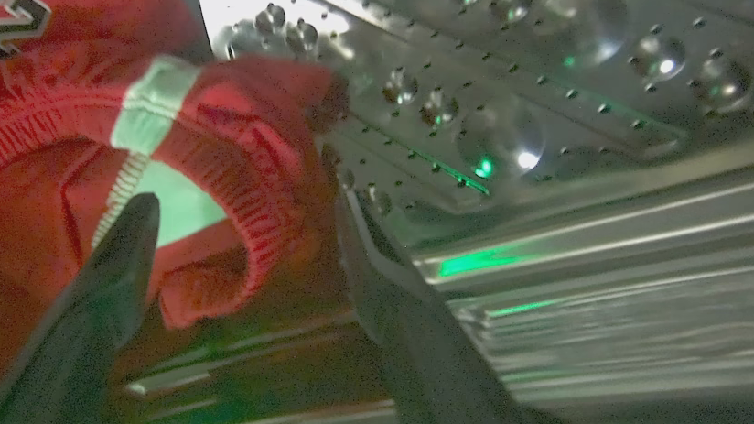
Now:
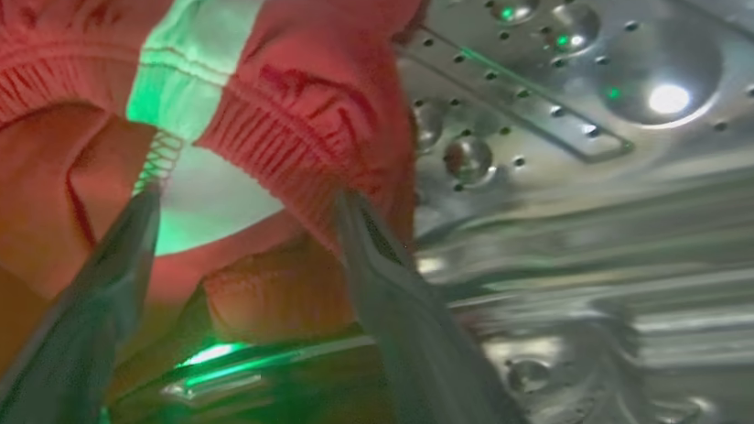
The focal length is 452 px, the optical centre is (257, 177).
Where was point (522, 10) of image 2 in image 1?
[407, 96]
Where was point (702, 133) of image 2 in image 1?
[534, 183]
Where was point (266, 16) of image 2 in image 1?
[211, 87]
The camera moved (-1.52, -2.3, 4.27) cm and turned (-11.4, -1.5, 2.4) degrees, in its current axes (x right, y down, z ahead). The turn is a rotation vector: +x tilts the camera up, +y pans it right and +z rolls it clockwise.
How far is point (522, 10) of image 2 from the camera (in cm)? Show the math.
In image 1: (407, 96)
Lens distortion: small
Corrected for the turn = (407, 96) rotated by (11.4, 1.5, -2.4) degrees = (424, -10)
Disparity in x = 424 - 522 = -98 px
Pixels from centre = 424 - 257 = 167 px
Depth = (focal length · move right - pixels from centre · move ahead) / disparity = (452 · (-1.52) - 167 · 4.27) / (-98) = (-687.04 - 713.09) / (-98) = -1400.13 / (-98) = 14.3 cm
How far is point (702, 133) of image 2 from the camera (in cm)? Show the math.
In image 1: (534, 183)
Lens distortion: too large to triangulate
Depth ≈ 12.0 cm
